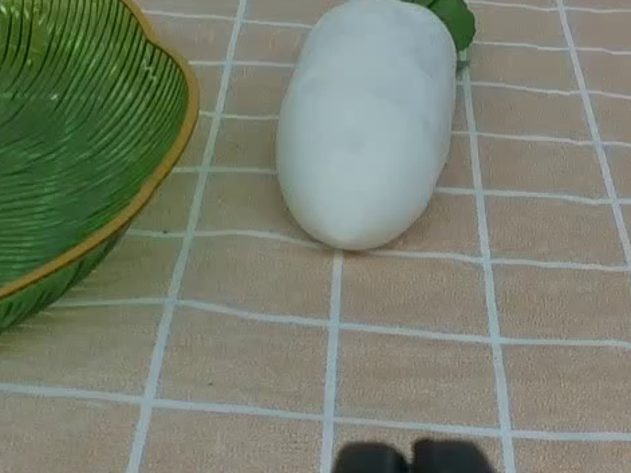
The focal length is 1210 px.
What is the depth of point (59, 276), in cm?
31.4
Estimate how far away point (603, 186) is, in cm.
42.5
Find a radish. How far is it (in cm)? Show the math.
Location: (365, 113)
Edge pixels: (290, 81), (451, 117)
Apparent span = √((451 - 290)² + (117 - 81)²) = 165 px
Actual span ≈ 5.3 cm
Depth = focal length · actual span / apparent span = 1210 · 5.3 / 165 = 38.9 cm
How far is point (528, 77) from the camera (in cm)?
48.7
